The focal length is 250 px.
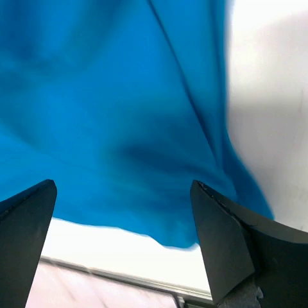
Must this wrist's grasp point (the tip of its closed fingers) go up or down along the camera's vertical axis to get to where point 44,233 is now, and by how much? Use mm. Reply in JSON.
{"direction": "down", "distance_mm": 23}

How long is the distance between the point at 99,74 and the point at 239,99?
0.315ft

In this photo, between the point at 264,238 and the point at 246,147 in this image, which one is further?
the point at 246,147

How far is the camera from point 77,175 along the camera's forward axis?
0.238m

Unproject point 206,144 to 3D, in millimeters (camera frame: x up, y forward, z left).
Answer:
(6, 179, -36)

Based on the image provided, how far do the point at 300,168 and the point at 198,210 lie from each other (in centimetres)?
8.3

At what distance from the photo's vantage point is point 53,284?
392 millimetres

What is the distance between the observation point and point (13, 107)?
0.724 feet

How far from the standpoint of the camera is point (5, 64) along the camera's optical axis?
7.71 inches

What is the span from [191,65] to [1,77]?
0.161 m

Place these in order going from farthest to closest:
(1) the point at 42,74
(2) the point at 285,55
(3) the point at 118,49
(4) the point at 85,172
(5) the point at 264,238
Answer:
(4) the point at 85,172 → (1) the point at 42,74 → (3) the point at 118,49 → (2) the point at 285,55 → (5) the point at 264,238

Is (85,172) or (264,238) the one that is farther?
(85,172)

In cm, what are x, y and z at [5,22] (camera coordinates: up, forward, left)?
(9.6, 17.4, 10.8)

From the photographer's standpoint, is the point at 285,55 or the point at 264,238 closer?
the point at 264,238

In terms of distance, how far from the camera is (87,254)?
31.4 centimetres

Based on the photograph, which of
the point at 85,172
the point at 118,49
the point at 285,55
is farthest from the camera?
the point at 85,172

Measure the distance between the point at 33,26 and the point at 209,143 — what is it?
0.148 m

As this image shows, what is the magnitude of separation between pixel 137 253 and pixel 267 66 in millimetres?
224

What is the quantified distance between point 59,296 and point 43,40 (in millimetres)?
414

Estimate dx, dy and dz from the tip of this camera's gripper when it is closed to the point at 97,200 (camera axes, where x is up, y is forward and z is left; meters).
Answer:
(-0.027, 0.097, 0.038)

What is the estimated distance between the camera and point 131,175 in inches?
8.51

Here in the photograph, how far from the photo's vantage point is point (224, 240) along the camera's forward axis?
99mm

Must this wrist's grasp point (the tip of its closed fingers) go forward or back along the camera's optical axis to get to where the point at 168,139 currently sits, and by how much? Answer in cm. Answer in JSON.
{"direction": "forward", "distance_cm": 4.0}

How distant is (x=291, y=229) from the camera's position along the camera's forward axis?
0.084 metres

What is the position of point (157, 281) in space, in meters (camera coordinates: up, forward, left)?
(-0.151, 0.294, -0.004)

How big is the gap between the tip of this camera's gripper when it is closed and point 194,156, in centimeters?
6.4

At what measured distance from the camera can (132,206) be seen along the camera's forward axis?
0.765 feet
